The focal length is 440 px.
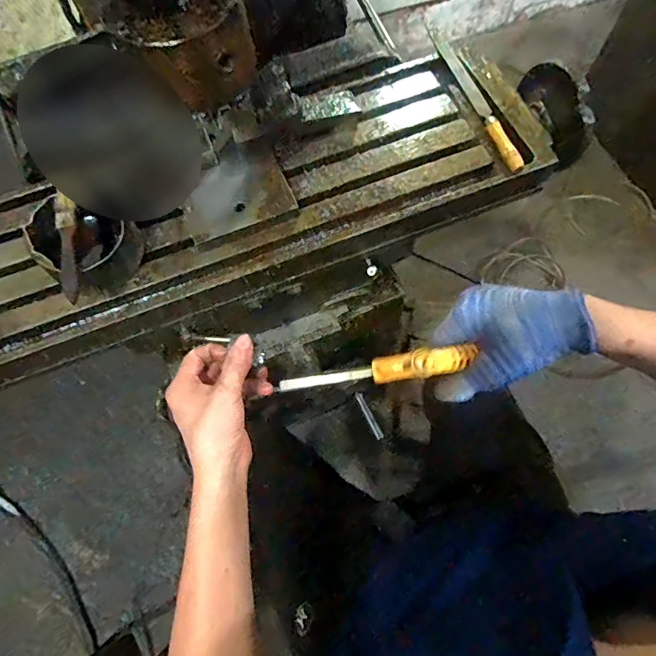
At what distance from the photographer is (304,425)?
2.198 ft

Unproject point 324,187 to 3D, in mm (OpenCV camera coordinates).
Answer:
(-5, -178, 559)

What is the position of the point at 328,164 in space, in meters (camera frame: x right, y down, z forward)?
(0.001, -0.209, 0.568)

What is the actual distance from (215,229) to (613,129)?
1700 mm

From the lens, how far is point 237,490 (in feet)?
1.156

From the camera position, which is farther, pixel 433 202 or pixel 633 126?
pixel 633 126

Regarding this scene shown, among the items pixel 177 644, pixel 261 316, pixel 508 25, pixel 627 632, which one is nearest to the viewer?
pixel 627 632

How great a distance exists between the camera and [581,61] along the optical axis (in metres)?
2.104

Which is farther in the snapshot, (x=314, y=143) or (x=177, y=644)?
(x=314, y=143)

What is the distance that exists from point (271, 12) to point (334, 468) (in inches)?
28.00

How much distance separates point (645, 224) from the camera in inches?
58.78

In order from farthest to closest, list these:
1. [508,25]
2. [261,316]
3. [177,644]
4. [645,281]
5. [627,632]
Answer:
1. [508,25]
2. [645,281]
3. [261,316]
4. [177,644]
5. [627,632]

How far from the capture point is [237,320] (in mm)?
646

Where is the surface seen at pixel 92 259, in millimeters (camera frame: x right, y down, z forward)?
(-287, -84, 540)

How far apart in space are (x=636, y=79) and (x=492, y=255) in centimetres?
71.9

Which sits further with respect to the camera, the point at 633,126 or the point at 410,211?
the point at 633,126

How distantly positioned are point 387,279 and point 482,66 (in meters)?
0.336

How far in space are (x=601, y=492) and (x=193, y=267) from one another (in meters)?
1.284

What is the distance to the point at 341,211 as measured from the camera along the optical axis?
54.9 centimetres

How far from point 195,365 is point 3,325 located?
27.9 centimetres

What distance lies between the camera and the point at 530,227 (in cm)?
153.1

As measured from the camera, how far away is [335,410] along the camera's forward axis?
0.680 m

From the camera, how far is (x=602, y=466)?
4.115ft
